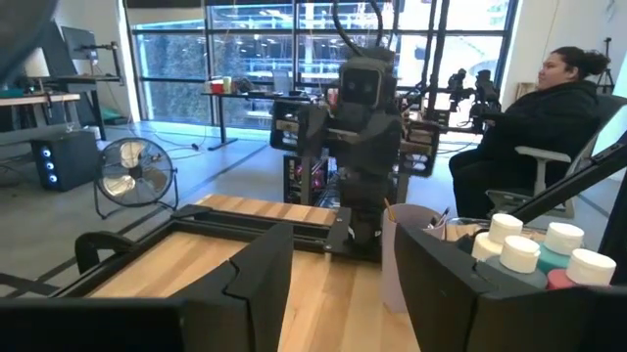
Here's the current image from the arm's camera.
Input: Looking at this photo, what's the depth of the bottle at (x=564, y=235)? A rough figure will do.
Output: 29 cm
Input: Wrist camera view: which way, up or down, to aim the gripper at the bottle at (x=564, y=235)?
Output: down
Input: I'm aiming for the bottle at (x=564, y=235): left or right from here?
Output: right
